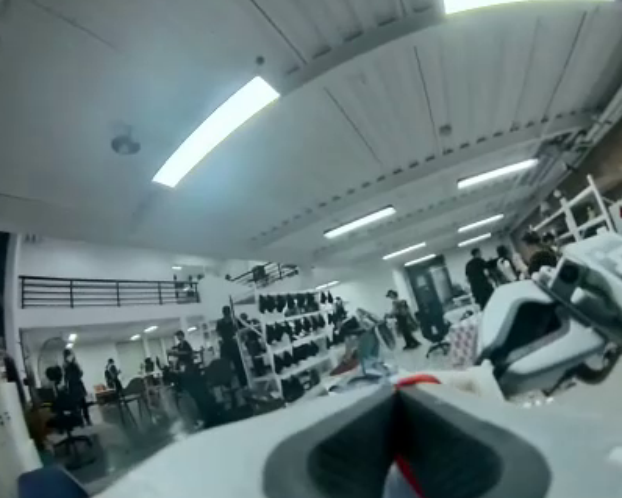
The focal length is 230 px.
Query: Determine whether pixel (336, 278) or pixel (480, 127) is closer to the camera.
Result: Pixel (480, 127) sits closer.
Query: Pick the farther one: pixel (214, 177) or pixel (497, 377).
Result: Pixel (214, 177) is further away.
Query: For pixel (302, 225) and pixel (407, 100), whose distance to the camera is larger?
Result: Pixel (302, 225), it's more distant.
